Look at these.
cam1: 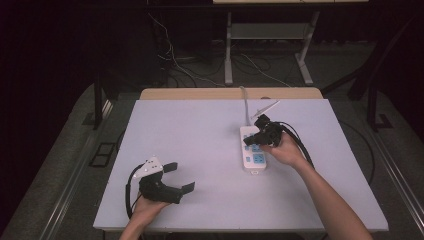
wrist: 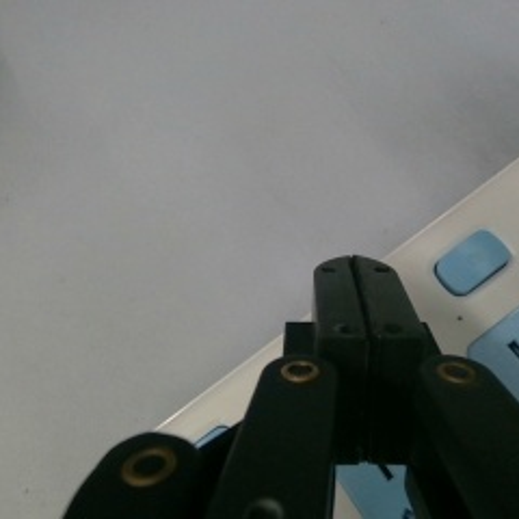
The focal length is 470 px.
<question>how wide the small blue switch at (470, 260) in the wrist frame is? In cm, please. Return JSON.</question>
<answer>{"result_cm": 1.1}</answer>
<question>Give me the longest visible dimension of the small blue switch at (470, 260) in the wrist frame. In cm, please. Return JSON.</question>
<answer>{"result_cm": 1.9}</answer>
